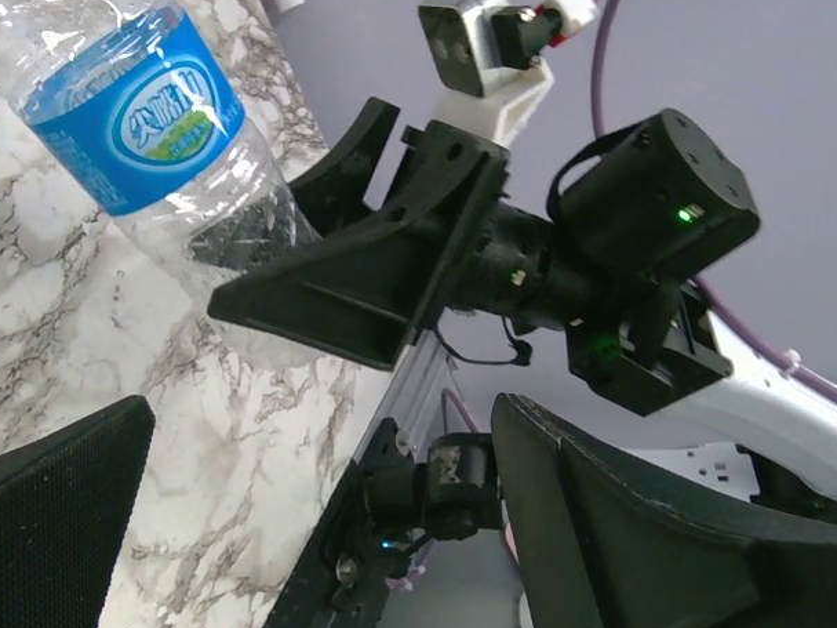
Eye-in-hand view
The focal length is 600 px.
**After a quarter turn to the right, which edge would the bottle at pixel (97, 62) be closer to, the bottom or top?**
top

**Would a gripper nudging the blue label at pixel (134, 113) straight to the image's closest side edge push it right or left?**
left

